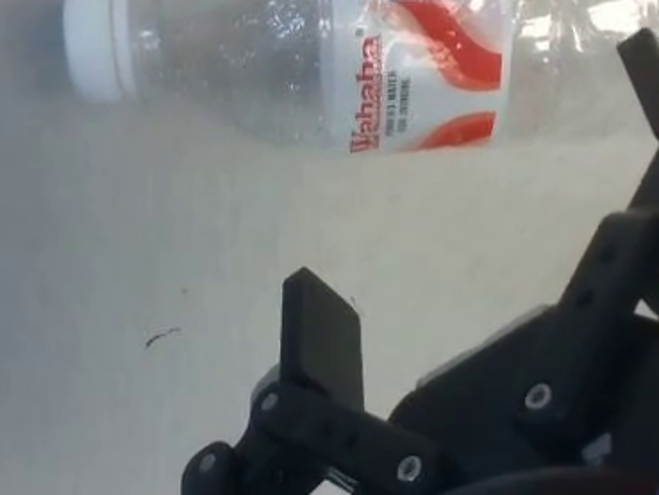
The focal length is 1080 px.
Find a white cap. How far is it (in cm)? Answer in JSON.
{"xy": [97, 11], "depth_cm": 30.0}
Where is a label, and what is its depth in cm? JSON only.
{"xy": [418, 47], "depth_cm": 29.0}
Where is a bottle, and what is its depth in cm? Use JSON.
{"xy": [363, 25], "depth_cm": 28.7}
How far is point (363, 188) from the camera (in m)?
0.393
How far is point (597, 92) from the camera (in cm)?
30.4
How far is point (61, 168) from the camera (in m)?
0.374
